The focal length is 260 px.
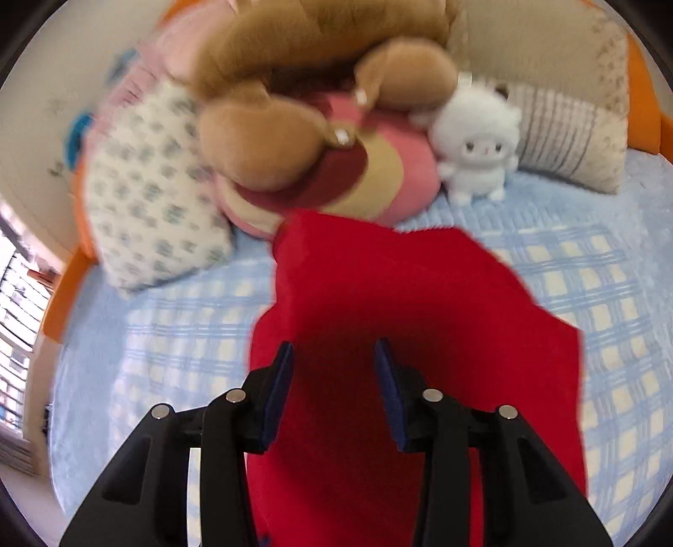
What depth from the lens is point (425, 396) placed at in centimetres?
7.7

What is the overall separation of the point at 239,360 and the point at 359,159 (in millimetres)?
269

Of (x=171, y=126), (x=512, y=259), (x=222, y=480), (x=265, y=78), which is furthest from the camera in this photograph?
(x=171, y=126)

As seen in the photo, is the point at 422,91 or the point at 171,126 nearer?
the point at 422,91

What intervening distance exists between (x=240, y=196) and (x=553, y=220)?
0.430 meters

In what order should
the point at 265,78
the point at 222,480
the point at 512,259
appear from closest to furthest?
the point at 222,480
the point at 265,78
the point at 512,259

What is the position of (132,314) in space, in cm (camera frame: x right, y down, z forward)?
(-41.8, 7.3, 40.1)

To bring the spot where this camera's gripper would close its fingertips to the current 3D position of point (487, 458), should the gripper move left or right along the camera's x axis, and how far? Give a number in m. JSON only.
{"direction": "right", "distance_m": 0.048}

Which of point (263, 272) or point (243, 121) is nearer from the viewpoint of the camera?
point (243, 121)

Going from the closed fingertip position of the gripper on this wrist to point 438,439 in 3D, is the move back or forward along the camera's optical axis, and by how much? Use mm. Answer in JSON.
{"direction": "back", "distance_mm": 71}

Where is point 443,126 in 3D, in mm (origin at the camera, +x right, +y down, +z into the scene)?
(125, -178, 242)

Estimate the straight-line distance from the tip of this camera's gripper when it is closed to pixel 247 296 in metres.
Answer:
0.240

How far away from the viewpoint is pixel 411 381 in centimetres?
8.8

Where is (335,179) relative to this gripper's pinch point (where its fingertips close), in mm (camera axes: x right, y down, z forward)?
(-2, -146, 139)

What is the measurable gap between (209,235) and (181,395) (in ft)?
0.827

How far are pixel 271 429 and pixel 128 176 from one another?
478 mm

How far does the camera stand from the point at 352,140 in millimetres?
252

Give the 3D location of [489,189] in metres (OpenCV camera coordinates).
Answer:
(0.213, -0.125, 0.296)

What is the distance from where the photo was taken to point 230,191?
31.8 centimetres

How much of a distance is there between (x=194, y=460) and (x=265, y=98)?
0.401 m

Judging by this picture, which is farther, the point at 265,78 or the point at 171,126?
the point at 171,126

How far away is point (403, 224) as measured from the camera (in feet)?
1.062

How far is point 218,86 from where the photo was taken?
0.196 meters

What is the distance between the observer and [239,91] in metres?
0.201

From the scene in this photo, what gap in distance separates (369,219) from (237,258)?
221 mm

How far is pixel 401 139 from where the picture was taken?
0.865ft

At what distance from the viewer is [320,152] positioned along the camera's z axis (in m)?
0.250
